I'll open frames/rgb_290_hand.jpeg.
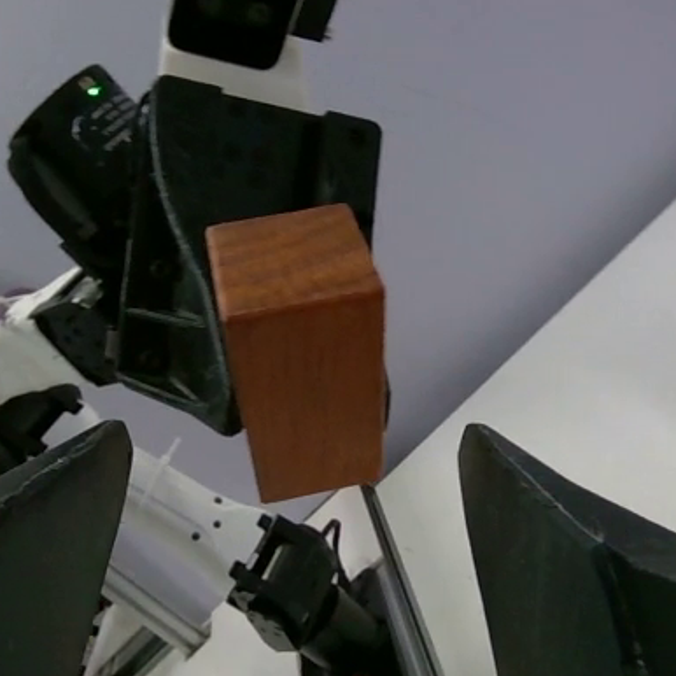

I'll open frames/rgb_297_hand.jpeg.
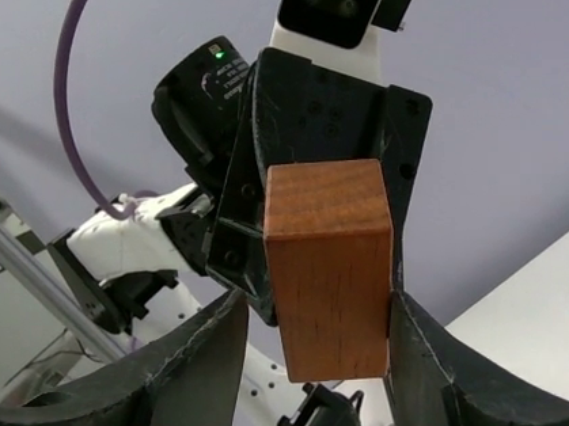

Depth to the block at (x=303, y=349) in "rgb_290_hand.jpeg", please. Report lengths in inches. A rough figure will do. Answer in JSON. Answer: {"estimate_in": 5}
